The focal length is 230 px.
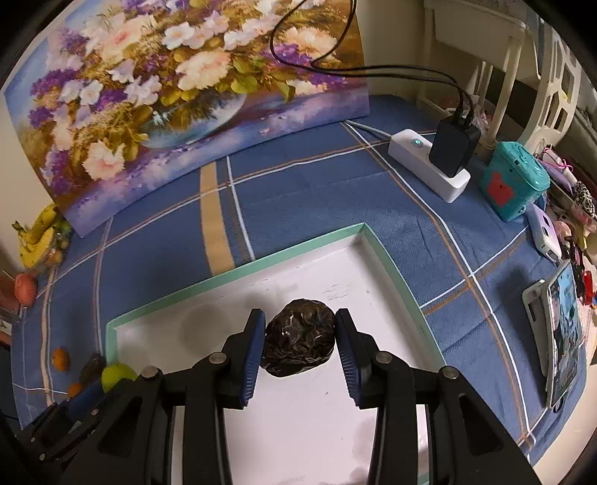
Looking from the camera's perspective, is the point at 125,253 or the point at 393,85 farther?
the point at 393,85

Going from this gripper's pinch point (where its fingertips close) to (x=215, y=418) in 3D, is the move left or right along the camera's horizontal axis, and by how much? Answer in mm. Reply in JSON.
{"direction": "left", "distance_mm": 23}

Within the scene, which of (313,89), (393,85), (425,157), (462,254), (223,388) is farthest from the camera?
(393,85)

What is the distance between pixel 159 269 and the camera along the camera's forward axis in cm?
23.1

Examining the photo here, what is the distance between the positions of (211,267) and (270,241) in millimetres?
66

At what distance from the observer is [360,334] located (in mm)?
90

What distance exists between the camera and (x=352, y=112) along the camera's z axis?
1.048ft

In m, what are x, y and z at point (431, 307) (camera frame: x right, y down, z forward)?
(0.123, 0.047, 0.181)

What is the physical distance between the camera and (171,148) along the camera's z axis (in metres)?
0.276

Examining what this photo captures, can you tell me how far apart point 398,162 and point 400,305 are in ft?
0.659

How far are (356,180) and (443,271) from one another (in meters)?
0.145

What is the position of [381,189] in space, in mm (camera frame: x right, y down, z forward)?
(100, -79, 250)

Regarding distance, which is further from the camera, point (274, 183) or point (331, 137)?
point (331, 137)

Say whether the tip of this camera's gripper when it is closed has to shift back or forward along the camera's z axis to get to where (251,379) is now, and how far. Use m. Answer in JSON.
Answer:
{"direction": "back", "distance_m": 0.054}

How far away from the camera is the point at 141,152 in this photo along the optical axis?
259mm

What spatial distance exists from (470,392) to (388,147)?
32.3 cm

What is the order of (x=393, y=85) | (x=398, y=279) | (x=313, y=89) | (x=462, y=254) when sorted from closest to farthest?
1. (x=398, y=279)
2. (x=462, y=254)
3. (x=313, y=89)
4. (x=393, y=85)

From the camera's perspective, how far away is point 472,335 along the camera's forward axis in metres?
0.161

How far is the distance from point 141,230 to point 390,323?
329 mm

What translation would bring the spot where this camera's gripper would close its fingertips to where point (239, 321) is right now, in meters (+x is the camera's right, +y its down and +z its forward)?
(-0.053, 0.022, 0.068)

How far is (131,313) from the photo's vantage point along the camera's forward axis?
0.183 m

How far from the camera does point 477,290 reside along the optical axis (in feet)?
0.584

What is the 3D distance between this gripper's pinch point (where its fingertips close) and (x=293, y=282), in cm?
8.1

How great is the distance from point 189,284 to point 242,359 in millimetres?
168

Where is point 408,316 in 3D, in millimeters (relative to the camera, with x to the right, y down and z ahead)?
(92, 50, 169)

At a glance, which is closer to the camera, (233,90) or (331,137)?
(233,90)

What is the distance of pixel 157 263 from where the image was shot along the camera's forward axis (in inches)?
9.26
